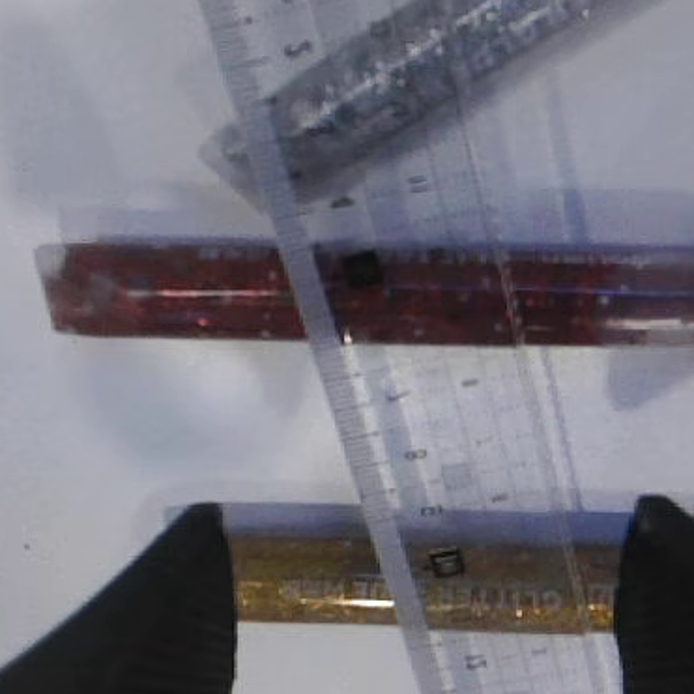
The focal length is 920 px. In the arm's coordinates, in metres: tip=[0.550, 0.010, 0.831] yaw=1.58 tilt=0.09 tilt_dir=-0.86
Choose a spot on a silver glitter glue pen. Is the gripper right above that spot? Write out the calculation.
Silver glitter glue pen: pixel (483, 23)
Going straight down, the gripper lands at: (429, 417)
Offset right in the picture ≈ 0.007 m
Offset up in the picture ≈ 0.059 m
Picture right, in the arm's axes = (cos(yaw), sin(yaw)) = (cos(1.58), sin(1.58)) = (-0.009, 1.000)
Picture up, in the arm's axes = (-sin(yaw), cos(yaw)) = (-1.000, -0.009)
Move = offset right × picture right + offset up × picture up = 0.007 × (-0.009, 1.000) + 0.059 × (-1.000, -0.009) = (-0.059, 0.006) m
Goal = tip + move = (0.550, 0.010) + (-0.059, 0.006) = (0.491, 0.016) m
Length of the move = √((-0.059)² + 0.006²) = 0.059 m
Lined up (within 0.02 m)? 0.059 ≥ 0.02, so no
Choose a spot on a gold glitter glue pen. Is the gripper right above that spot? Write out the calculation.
Gold glitter glue pen: pixel (577, 590)
Going straight down, the gripper lands at: (429, 417)
Offset right in the picture ≈ 0.026 m
Offset up in the picture ≈ -0.030 m
Picture right, in the arm's axes = (cos(yaw), sin(yaw)) = (cos(1.58), sin(1.58)) = (-0.009, 1.000)
Picture up, in the arm's axes = (-sin(yaw), cos(yaw)) = (-1.000, -0.009)
Move = offset right × picture right + offset up × picture up = 0.026 × (-0.009, 1.000) + (-0.030) × (-1.000, -0.009) = (0.030, 0.026) m
Goal = tip + move = (0.550, 0.010) + (0.030, 0.026) = (0.580, 0.036) m
Length of the move = √(0.030² + 0.026²) = 0.040 m
Lined up (within 0.02 m)? 0.040 ≥ 0.02, so no
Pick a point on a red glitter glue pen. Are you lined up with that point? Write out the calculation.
Red glitter glue pen: pixel (483, 294)
Going straight down, the gripper lands at: (429, 417)
Offset right in the picture ≈ 0.008 m
Offset up in the picture ≈ 0.022 m
Picture right, in the arm's axes = (cos(yaw), sin(yaw)) = (cos(1.58), sin(1.58)) = (-0.009, 1.000)
Picture up, in the arm's axes = (-sin(yaw), cos(yaw)) = (-1.000, -0.009)
Move = offset right × picture right + offset up × picture up = 0.008 × (-0.009, 1.000) + 0.022 × (-1.000, -0.009) = (-0.022, 0.008) m
Goal = tip + move = (0.550, 0.010) + (-0.022, 0.008) = (0.528, 0.018) m
Length of the move = √((-0.022)² + 0.008²) = 0.023 m
Lined up (within 0.02 m)? 0.023 ≥ 0.02, so no
